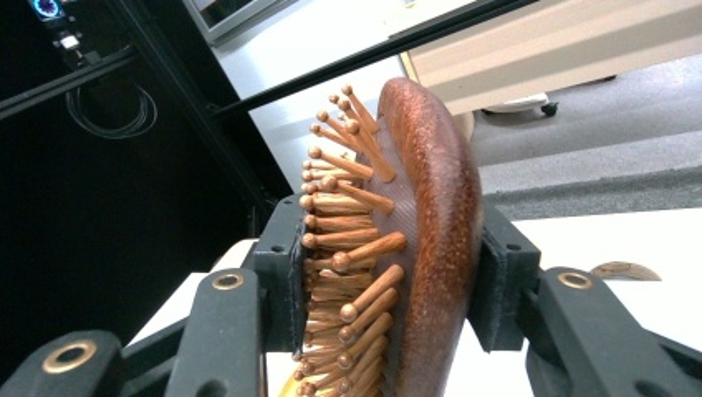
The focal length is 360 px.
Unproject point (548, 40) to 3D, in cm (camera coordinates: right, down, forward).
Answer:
(60.6, -48.0, 108.8)

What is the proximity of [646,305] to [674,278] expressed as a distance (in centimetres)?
4.9

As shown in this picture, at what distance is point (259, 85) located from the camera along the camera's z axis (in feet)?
5.025

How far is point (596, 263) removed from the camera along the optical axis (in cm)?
29.8

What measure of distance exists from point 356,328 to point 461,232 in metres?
0.034

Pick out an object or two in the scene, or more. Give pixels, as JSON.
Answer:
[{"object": "hairbrush", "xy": [414, 248]}]

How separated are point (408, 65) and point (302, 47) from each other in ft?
1.329

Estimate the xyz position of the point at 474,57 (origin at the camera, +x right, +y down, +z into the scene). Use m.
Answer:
(0.414, -0.469, 1.192)

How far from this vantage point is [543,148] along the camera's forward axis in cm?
147.3

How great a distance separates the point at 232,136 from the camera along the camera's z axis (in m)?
1.435

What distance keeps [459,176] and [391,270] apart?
0.091 ft

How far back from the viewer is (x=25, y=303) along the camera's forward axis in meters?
1.056

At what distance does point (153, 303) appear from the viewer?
52.75 inches

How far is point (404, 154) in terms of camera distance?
91 mm

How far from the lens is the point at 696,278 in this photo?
0.259 m

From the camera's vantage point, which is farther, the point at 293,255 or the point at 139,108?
the point at 139,108

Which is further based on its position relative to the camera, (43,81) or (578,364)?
(43,81)

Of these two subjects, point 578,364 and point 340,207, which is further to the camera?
point 340,207
